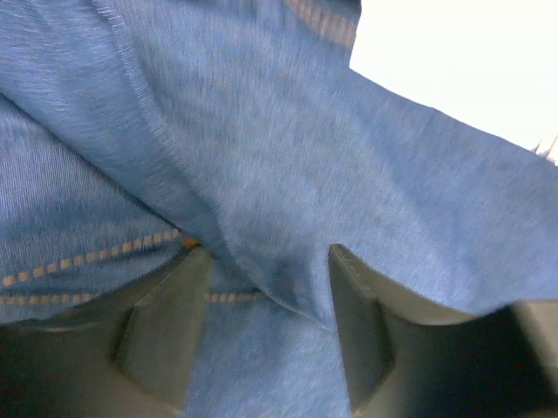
How far away from the viewer does the trousers near [261, 157] sit?
1) 26.3 centimeters 2) 15.1 centimeters
2) 15.1 centimeters
Pick the farther one: the surface at [10, 160] or the surface at [49, 338].
1) the surface at [10, 160] 2) the surface at [49, 338]
1) the surface at [10, 160]
How distant is the trousers near [261, 157] from the surface at [10, 160]?
1) 67.7 centimeters 2) 34.9 centimeters 3) 9.3 centimeters 4) 18.0 centimeters
3) 9.3 centimeters
